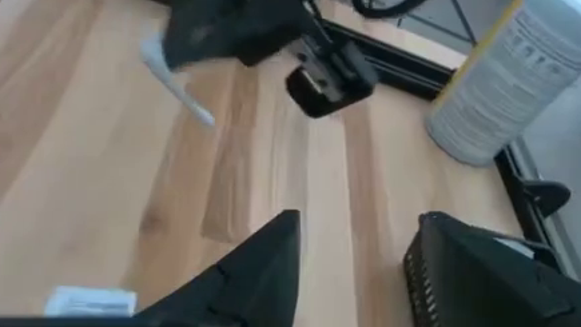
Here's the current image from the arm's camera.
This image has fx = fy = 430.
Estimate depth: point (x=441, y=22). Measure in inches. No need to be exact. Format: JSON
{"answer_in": 124}
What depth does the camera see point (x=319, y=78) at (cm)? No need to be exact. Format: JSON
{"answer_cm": 27}
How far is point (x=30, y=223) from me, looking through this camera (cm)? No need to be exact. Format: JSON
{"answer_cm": 30}
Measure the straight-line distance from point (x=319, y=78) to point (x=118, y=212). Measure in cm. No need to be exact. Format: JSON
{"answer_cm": 18}
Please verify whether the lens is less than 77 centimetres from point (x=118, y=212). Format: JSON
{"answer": true}
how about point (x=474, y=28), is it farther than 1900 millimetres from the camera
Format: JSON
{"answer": true}
